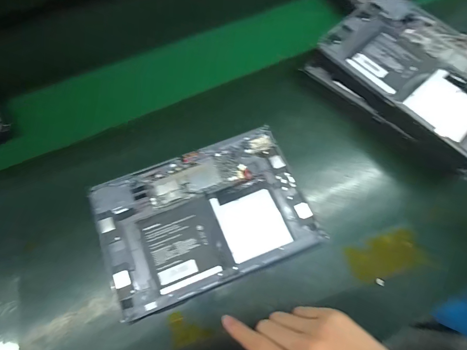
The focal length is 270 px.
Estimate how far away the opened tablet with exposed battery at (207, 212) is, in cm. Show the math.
Endpoints: (102, 257), (294, 179)
Actual size ≈ 26.6 cm
Apparent size = √((294 − 102)² + (257 − 179)²) = 207 px
Depth = focal length × actual size ÷ apparent size = 270 × 26.6 ÷ 207 = 34.7 cm
